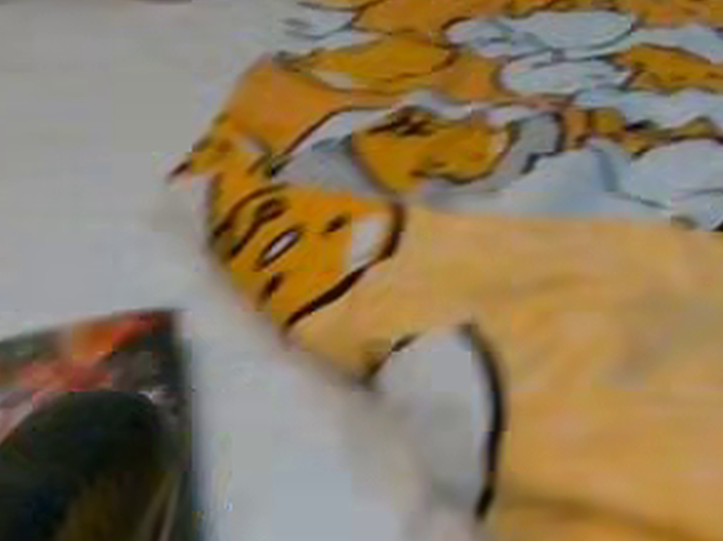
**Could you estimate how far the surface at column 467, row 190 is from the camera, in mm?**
563 mm

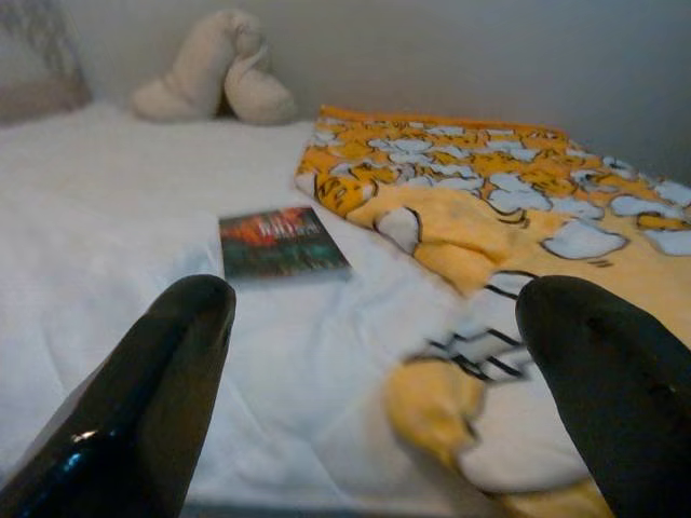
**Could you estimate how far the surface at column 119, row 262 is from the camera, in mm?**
490 mm

